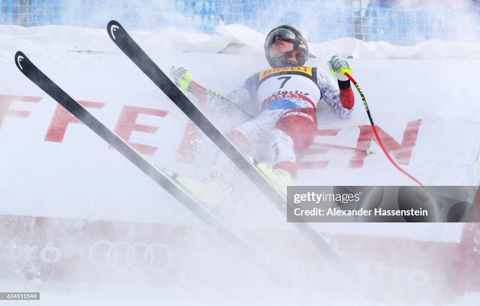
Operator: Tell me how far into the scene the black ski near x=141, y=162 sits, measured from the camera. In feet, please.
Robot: 12.4 feet
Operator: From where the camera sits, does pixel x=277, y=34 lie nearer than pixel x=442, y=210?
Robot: No
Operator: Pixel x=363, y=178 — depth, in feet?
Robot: 14.6 feet
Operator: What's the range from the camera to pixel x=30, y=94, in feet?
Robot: 16.7 feet
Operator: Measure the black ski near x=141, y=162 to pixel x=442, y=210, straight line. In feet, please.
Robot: 6.3 feet
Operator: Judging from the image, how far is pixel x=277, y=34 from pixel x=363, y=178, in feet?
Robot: 4.7 feet
